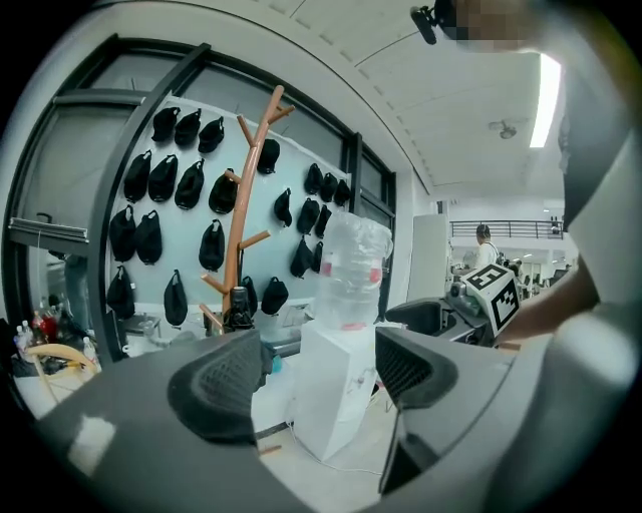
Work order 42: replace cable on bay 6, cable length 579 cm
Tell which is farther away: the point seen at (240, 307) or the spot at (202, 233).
The spot at (202, 233).
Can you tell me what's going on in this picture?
A gripper's two dark jaws point into a bright indoor space where a wooden coat rack and a water dispenser stand before a pale panel hung with many black bags or caps, with a person close by on the right.
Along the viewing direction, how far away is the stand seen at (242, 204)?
34.0 cm.
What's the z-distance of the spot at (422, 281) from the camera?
166.9 cm.
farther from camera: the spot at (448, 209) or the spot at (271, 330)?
The spot at (448, 209).
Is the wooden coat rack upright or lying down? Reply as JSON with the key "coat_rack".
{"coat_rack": "upright"}
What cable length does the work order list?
579 cm
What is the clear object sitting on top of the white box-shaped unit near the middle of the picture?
A large water bottle
